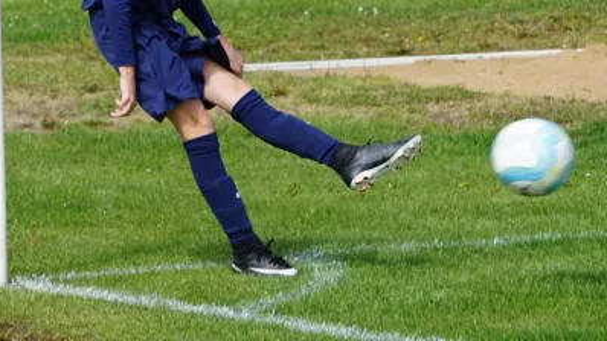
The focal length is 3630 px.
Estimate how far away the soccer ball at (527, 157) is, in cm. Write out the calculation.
Edges: (490, 157), (574, 157)
True size ≈ 32.0 cm
Size in pixels = 574 - 490 = 84 px
Distance from the camera = focal length × true size / size in pixels = 3630 × 32.0 / 84 = 1382.9 cm
